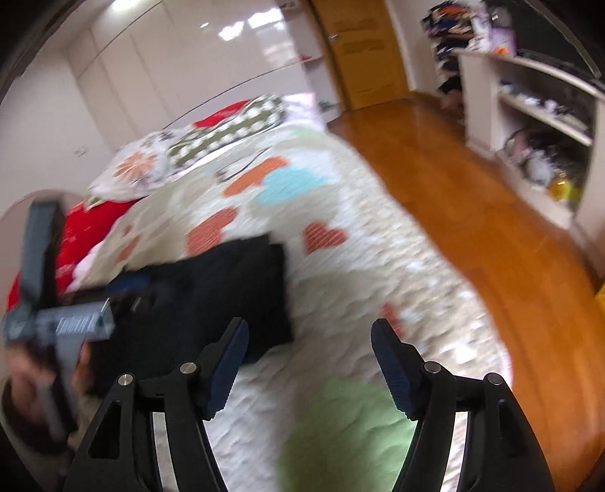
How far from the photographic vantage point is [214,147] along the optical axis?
618mm

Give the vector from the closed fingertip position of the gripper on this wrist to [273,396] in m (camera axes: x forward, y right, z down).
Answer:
(0.000, -0.024, 0.050)

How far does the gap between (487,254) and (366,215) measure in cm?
72.8

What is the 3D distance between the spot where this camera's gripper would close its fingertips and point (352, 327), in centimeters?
3.8

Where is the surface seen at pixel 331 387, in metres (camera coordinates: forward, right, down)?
(0.121, 0.013, 0.074)

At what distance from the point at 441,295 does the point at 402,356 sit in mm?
107

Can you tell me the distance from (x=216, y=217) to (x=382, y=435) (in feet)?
1.038

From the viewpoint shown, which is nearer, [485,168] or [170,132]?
[170,132]

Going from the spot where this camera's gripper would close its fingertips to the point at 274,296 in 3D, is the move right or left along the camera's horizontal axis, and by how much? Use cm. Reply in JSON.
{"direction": "left", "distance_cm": 2.8}

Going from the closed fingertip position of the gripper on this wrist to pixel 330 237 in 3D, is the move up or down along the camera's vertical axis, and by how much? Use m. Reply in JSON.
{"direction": "up", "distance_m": 0.059}

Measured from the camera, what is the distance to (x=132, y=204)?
0.708 m

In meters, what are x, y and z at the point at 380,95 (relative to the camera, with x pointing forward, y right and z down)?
(2.125, 0.843, -1.936)

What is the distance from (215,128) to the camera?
0.595m

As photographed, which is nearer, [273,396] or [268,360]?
[273,396]

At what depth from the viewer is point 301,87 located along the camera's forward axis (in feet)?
5.375

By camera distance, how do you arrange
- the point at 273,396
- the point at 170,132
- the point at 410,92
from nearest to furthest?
the point at 273,396 < the point at 170,132 < the point at 410,92

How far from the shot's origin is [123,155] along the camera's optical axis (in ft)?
2.138

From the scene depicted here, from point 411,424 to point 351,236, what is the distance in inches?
6.77

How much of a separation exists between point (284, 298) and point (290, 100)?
3.801ft

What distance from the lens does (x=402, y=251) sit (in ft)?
0.691

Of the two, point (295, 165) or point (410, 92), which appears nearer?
point (295, 165)

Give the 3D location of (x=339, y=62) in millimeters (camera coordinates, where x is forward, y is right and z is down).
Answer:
(1821, 334, -2138)

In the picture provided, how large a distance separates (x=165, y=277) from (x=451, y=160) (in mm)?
1471

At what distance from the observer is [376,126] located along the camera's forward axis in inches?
68.51

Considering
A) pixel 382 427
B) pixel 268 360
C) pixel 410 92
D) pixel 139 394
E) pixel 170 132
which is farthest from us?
pixel 410 92

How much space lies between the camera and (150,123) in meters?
1.580

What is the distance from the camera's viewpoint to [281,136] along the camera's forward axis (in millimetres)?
480
